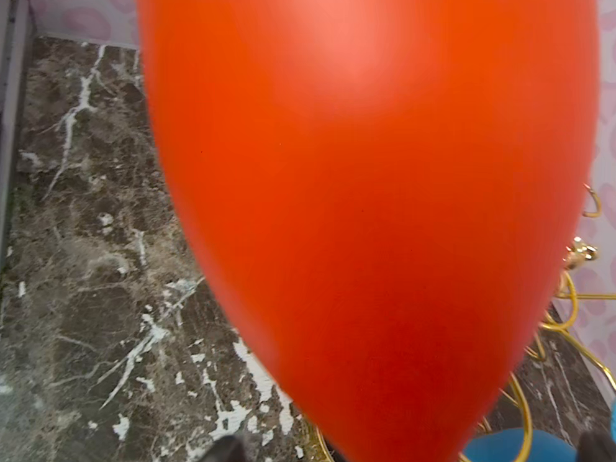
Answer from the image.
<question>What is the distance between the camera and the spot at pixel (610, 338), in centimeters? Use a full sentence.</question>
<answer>The range from the camera to the spot at pixel (610, 338) is 58.3 centimeters.</answer>
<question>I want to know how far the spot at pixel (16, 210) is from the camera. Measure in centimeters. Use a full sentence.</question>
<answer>Looking through the camera, the spot at pixel (16, 210) is about 51.7 centimeters away.</answer>
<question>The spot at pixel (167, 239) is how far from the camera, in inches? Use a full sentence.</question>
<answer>The camera sees the spot at pixel (167, 239) at a depth of 21.2 inches.</answer>
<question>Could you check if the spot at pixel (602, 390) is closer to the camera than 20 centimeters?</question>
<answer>no</answer>
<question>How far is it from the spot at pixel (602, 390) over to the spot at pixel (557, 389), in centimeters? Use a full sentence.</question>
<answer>The distance of the spot at pixel (602, 390) from the spot at pixel (557, 389) is about 9.5 centimeters.</answer>
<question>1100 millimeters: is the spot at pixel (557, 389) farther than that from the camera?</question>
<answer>no</answer>
